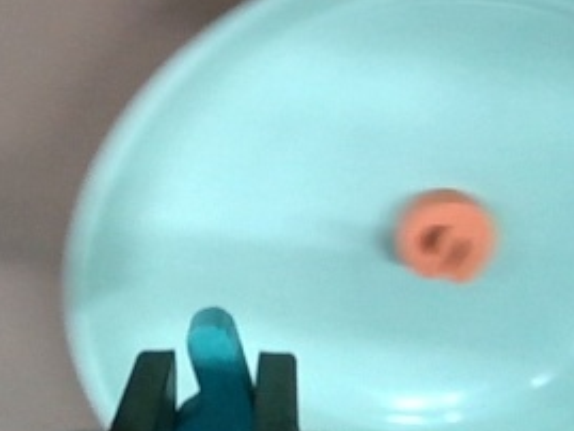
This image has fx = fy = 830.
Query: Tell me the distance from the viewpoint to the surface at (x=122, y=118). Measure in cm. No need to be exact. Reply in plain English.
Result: The distance from the camera to the surface at (x=122, y=118) is 22 cm.
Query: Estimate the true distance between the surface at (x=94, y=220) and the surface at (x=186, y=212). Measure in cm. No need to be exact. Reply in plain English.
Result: The actual distance between the surface at (x=94, y=220) and the surface at (x=186, y=212) is close to 3 cm.
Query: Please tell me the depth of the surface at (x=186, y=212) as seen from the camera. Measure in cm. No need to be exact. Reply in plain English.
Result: The range from the camera to the surface at (x=186, y=212) is 23 cm.
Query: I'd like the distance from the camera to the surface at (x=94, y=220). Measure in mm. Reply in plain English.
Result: The camera is separated from the surface at (x=94, y=220) by 204 mm.
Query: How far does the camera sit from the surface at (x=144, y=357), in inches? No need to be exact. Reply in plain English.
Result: The distance between the lens and the surface at (x=144, y=357) is 6 in.
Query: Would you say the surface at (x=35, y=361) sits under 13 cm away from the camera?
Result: Nope.
